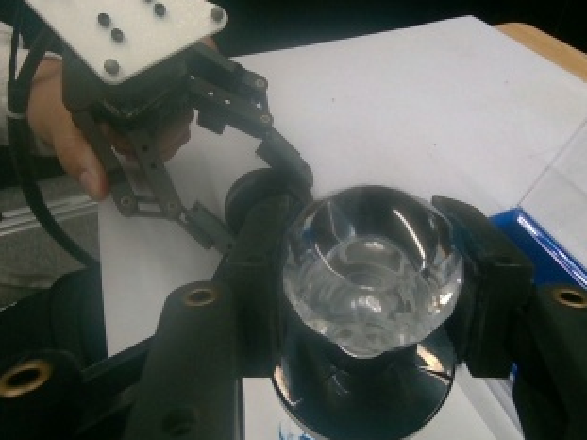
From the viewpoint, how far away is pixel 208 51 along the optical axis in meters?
0.230

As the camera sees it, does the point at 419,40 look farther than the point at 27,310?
Yes

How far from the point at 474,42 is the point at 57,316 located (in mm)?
523

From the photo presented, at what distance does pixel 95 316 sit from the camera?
1.080 ft

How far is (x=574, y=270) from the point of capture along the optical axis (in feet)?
0.764

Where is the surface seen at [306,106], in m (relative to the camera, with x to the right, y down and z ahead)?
(0.013, -0.110, 0.397)

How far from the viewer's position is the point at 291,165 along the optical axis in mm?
244

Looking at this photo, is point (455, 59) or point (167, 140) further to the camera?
point (455, 59)

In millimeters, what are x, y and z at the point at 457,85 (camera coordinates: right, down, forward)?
(173, -141, 417)

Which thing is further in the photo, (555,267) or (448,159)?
(448,159)

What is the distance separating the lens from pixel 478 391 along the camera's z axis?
8.03 inches

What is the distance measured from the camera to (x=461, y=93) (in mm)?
407

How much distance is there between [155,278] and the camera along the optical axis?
0.266 metres

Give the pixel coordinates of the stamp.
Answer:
(368, 270)

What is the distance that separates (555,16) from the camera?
1.194m

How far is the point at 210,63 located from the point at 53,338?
0.740 ft

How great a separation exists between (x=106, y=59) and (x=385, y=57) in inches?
14.57

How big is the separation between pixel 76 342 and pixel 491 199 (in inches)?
12.74
